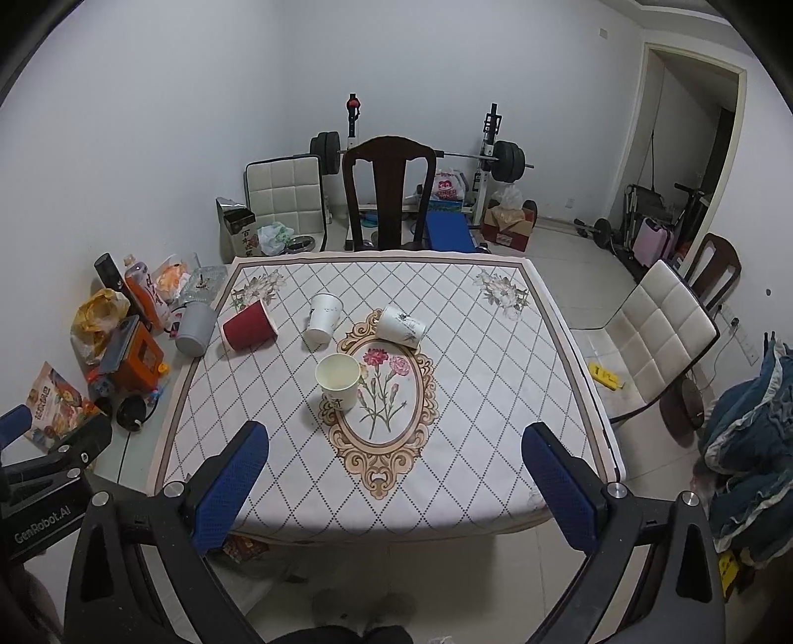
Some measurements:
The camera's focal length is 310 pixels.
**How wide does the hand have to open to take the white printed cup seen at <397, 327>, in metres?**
0.061 m.

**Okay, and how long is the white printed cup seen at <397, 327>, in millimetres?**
91 mm.

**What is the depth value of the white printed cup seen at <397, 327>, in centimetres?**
60.4 cm.

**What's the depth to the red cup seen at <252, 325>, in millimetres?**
585 mm.

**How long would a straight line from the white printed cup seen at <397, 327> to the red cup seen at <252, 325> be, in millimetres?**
302 mm.

